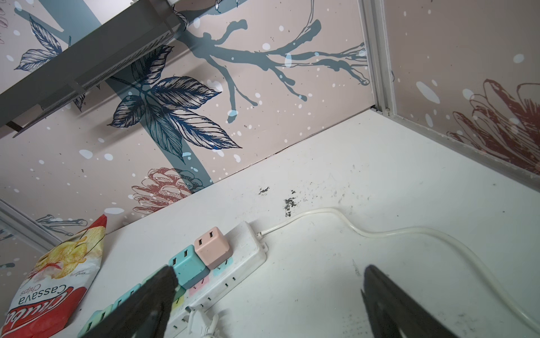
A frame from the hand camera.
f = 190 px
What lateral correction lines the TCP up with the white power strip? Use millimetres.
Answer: 29 millimeters left or so.
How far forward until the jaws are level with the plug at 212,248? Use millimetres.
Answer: 137 millimeters forward.
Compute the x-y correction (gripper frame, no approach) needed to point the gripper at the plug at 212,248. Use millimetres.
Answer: It's 81 millimeters left and 139 millimeters down.
